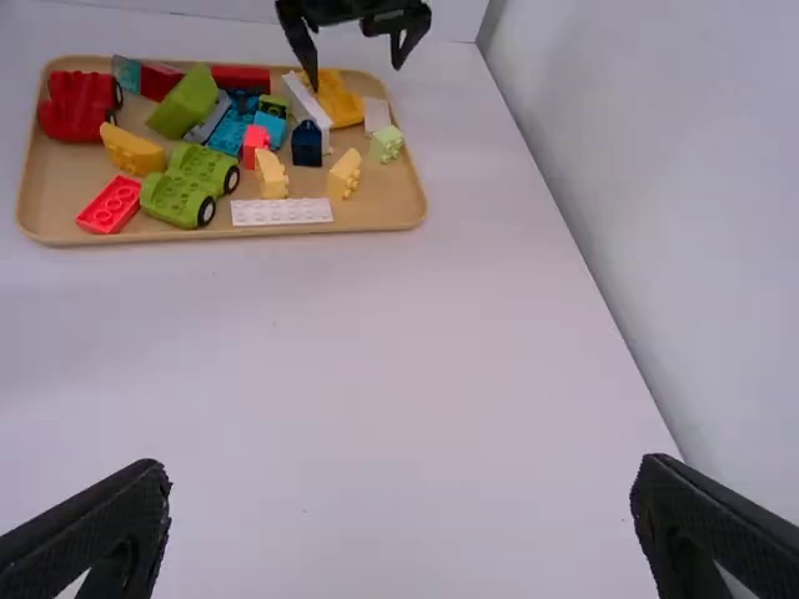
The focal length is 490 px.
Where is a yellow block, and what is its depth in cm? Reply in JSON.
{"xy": [140, 156], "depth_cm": 45.4}
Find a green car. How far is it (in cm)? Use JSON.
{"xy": [179, 196], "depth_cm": 44.2}
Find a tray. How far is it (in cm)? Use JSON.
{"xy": [65, 175], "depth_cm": 45.6}
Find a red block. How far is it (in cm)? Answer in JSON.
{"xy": [115, 206], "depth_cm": 43.4}
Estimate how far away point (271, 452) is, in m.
0.366
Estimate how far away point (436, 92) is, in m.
0.671
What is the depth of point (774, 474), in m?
0.391
